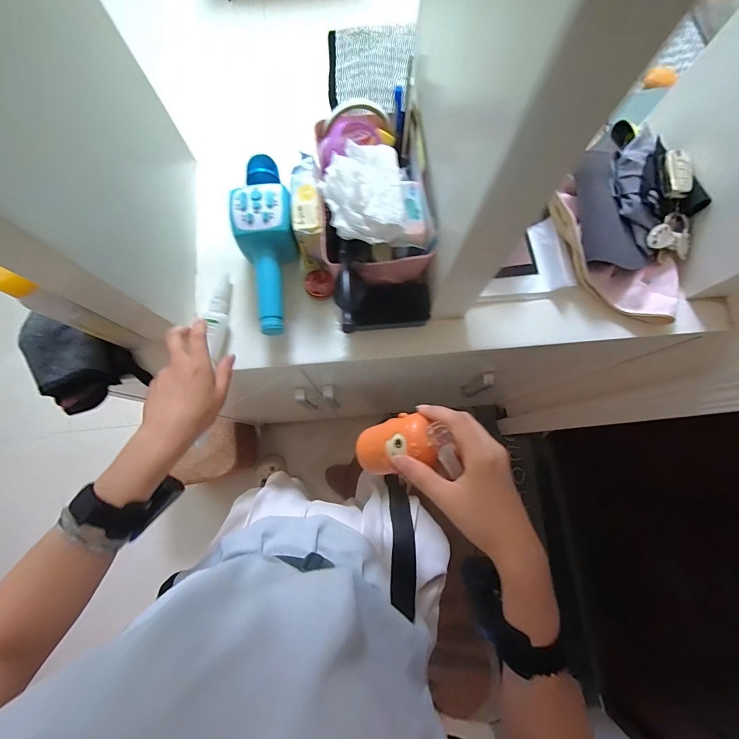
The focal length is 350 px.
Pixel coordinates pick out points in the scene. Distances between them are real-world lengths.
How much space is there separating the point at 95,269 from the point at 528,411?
1086mm

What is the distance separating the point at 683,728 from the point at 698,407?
0.987 metres

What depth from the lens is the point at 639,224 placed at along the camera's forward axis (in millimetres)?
456

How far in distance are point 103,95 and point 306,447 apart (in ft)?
3.757

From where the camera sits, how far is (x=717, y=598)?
2.873 ft

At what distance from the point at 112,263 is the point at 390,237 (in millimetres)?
392

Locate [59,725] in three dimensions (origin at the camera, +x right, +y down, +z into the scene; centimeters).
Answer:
(-13.9, 16.0, 15.6)

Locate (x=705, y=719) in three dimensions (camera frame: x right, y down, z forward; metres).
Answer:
(0.828, 0.865, 0.861)

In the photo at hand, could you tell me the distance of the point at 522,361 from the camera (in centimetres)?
102.8

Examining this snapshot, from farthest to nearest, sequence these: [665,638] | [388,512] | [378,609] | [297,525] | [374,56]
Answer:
1. [374,56]
2. [665,638]
3. [388,512]
4. [297,525]
5. [378,609]

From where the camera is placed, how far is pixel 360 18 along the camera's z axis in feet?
6.250

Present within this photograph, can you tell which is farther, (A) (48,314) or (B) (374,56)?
(B) (374,56)

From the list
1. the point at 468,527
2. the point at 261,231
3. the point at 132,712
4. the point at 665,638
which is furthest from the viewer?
the point at 665,638

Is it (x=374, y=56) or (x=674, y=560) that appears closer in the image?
(x=674, y=560)

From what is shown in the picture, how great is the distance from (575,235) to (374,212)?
0.280 metres

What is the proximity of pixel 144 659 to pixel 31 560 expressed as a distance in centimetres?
19.7

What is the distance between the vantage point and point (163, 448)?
1.109 feet

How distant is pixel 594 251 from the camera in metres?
0.472

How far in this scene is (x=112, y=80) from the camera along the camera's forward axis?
38.2cm

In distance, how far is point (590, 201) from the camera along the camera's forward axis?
46.6cm

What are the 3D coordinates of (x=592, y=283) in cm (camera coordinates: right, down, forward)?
(30.7, -11.8, 48.0)

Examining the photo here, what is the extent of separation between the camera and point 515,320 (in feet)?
1.577

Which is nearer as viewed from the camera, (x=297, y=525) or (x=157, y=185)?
(x=297, y=525)
